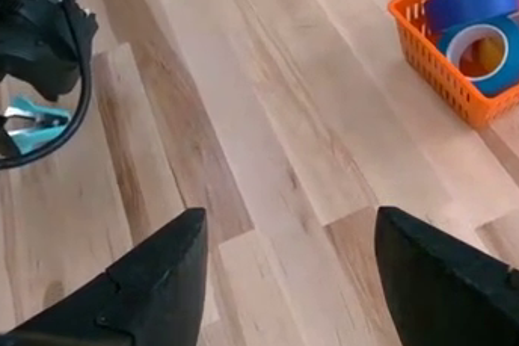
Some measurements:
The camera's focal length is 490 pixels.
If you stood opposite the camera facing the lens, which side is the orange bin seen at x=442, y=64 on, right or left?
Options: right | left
left
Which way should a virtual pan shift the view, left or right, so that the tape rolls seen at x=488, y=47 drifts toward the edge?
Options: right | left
left
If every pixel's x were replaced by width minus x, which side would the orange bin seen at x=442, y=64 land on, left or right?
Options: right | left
left
